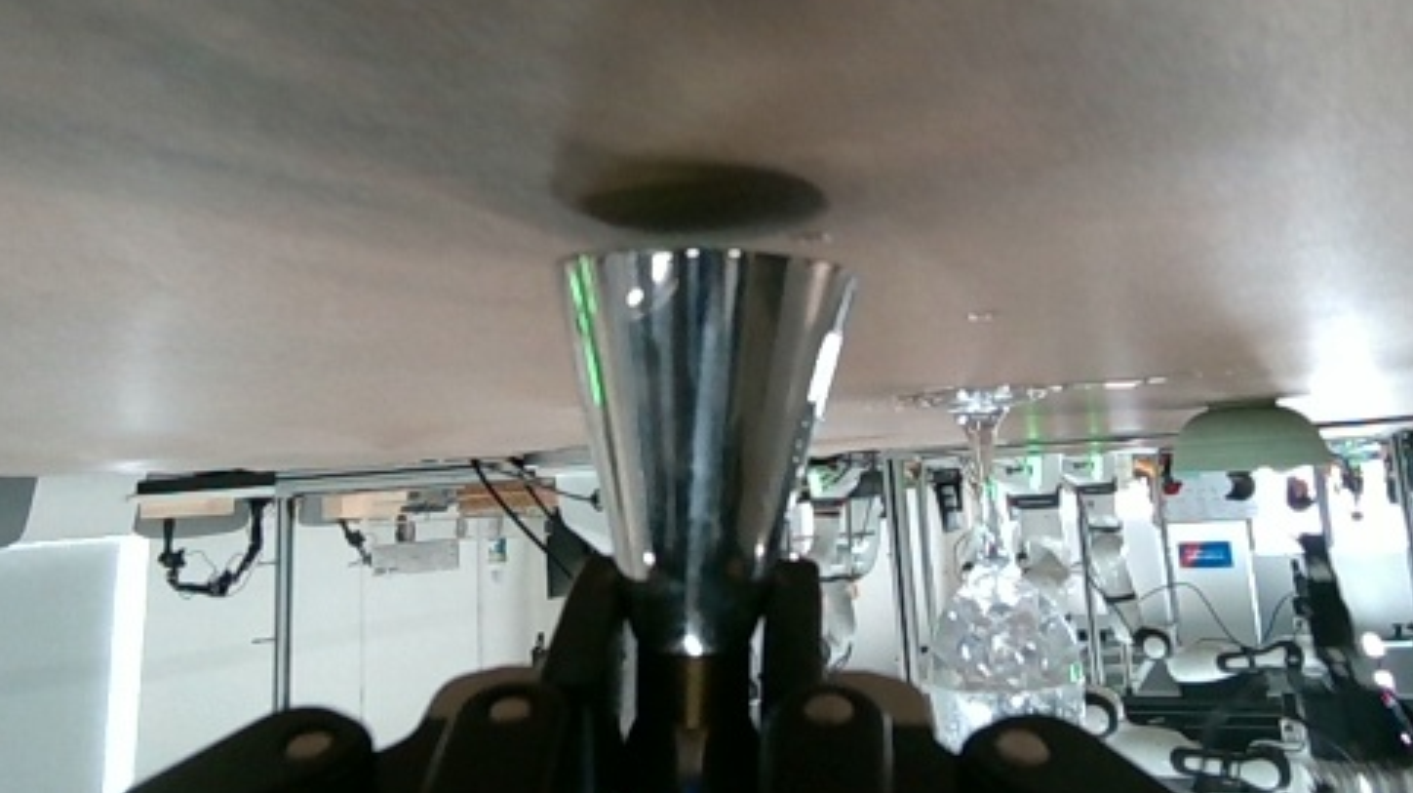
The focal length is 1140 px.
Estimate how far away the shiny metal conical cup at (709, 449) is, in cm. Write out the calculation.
True size ≈ 4.8 cm
Edges: (709, 250), (709, 651)
Size in pixels = 651 - 250 = 401 px
Distance from the camera = focal length * true size / size in pixels = 1140 * 4.8 / 401 = 13.6 cm
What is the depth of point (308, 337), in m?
0.25
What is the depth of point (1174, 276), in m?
0.24
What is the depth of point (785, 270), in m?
0.13
